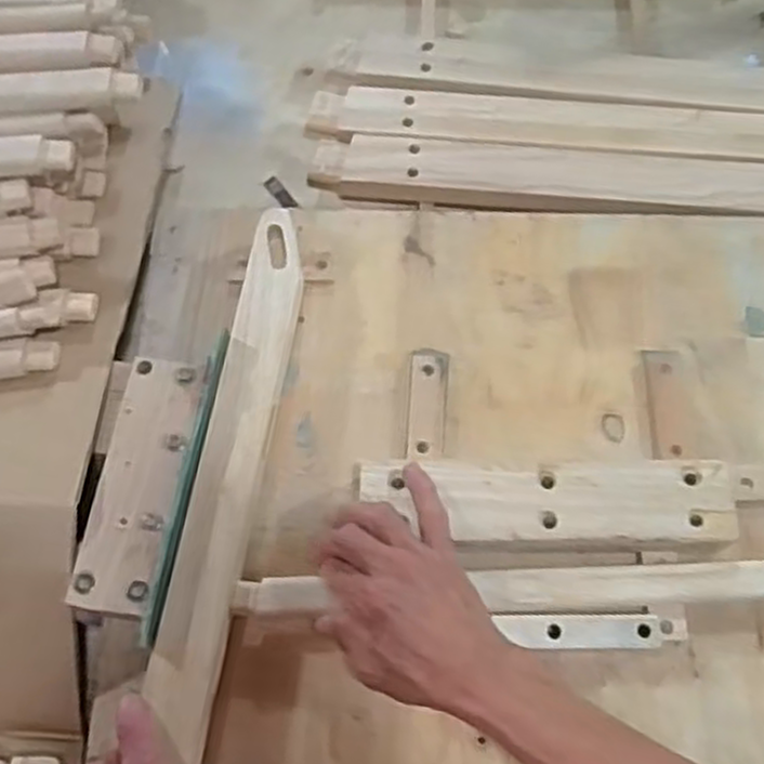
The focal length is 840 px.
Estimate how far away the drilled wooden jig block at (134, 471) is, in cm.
55.5
